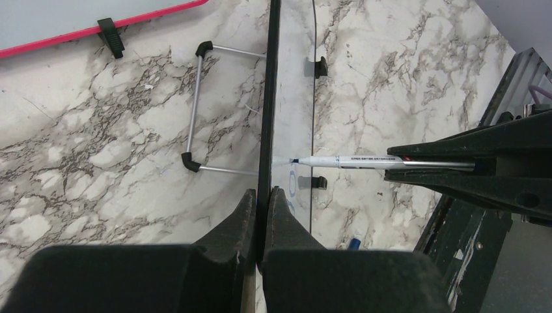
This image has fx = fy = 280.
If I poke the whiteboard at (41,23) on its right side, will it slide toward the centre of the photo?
no
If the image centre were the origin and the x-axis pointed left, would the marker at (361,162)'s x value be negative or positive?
negative
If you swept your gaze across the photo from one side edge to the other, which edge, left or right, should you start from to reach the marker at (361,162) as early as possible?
right
